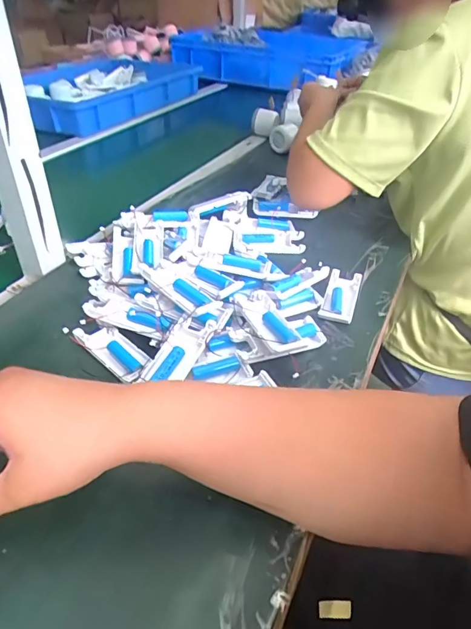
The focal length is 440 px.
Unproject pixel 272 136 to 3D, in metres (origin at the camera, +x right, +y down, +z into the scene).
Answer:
(0.083, -0.398, 0.987)

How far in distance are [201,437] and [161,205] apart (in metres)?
0.507

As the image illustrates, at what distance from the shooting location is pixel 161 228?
0.622m

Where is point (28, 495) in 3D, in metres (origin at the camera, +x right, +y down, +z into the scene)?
(-0.130, 0.114, 0.278)

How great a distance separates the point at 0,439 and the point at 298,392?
21.1 centimetres

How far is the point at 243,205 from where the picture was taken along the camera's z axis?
2.329 ft

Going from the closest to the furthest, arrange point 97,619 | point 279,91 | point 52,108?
1. point 97,619
2. point 52,108
3. point 279,91

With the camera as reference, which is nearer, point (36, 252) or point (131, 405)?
point (131, 405)

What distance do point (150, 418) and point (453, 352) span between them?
56.2 cm

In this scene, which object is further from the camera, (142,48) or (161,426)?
(142,48)

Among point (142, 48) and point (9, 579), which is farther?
point (142, 48)

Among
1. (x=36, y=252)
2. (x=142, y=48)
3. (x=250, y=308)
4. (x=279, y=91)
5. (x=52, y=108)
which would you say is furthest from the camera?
(x=142, y=48)

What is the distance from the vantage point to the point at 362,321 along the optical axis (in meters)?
0.522

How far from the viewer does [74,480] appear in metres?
0.285

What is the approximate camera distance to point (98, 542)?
0.320 metres

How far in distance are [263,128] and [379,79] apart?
2.052ft

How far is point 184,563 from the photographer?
31.4 centimetres

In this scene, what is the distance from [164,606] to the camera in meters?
0.297

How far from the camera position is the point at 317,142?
0.584 m

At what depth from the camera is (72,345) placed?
1.535 feet

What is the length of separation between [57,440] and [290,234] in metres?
0.478

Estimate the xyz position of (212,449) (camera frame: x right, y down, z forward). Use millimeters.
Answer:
(-16, 93, 304)

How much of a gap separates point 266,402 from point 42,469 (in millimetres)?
155
